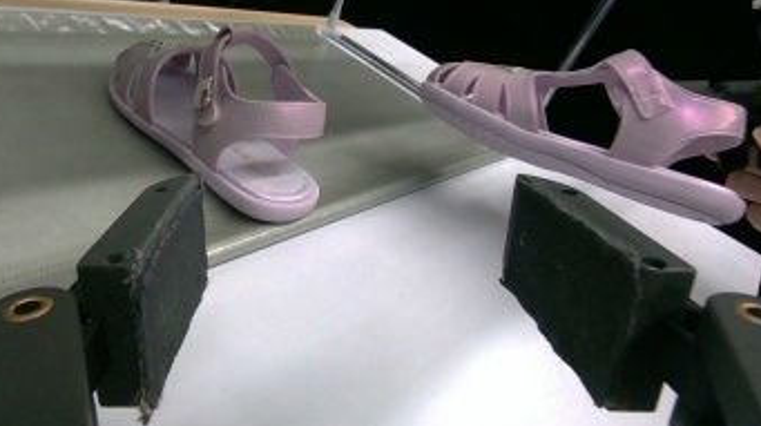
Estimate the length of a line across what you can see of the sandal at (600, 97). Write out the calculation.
Real size ≈ 6.7 cm
Endpoints: (573, 175), (616, 53)
Apparent size = √((616 − 573)² + (175 − 53)²) = 129 px
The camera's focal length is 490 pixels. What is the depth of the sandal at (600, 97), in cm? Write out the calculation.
Depth = focal length × real size / apparent size = 490 × 6.7 / 129 = 25.4 cm
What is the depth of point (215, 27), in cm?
46.5
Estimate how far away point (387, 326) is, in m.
0.230
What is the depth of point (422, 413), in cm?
19.7
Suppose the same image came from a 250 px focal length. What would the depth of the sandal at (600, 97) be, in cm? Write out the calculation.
Depth = focal length × real size / apparent size = 250 × 6.7 / 129 = 13.0 cm
